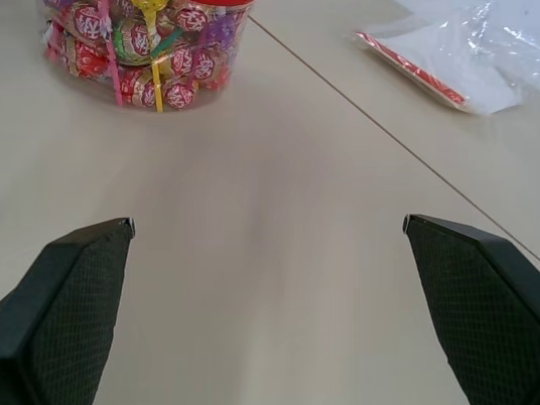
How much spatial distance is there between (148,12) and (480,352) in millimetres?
211

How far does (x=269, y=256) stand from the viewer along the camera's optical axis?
7.86 inches

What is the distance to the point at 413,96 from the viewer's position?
0.39 m

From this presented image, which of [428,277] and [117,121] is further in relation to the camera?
[117,121]

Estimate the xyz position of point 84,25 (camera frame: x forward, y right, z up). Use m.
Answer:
(0.211, -0.100, 0.096)

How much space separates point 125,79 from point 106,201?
0.08 m

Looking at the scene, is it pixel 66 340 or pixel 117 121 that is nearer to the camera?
pixel 66 340

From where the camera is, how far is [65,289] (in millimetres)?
64

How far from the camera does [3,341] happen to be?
0.178 ft

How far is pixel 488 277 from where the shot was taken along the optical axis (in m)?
0.07

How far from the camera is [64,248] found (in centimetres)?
7.1

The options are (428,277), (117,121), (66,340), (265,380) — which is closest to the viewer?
(66,340)

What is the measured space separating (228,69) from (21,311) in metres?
0.24

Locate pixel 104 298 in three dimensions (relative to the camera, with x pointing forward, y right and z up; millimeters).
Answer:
(79, -34, -20)

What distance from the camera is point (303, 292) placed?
19.2cm

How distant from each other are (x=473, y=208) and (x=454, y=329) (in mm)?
241

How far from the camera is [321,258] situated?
0.685ft

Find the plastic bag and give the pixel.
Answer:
[460, 58]
